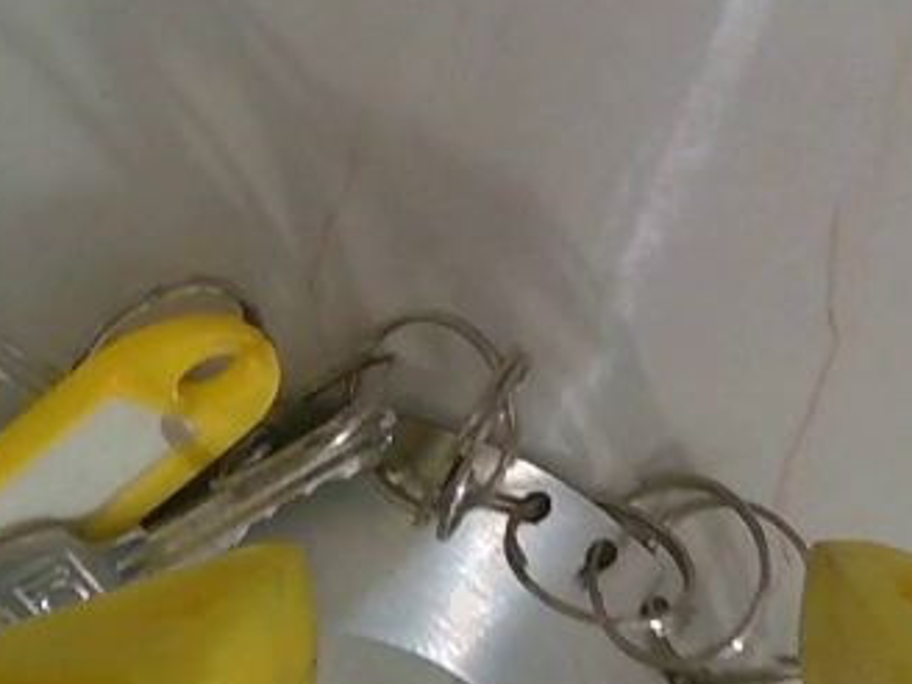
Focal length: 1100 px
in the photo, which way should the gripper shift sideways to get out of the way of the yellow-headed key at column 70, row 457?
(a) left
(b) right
(b) right

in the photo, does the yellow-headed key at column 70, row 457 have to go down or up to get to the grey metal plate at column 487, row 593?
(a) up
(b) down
(b) down

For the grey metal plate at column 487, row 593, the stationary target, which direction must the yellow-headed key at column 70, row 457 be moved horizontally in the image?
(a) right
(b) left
(a) right

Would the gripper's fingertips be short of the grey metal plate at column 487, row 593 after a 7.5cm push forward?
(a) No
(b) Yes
(a) No

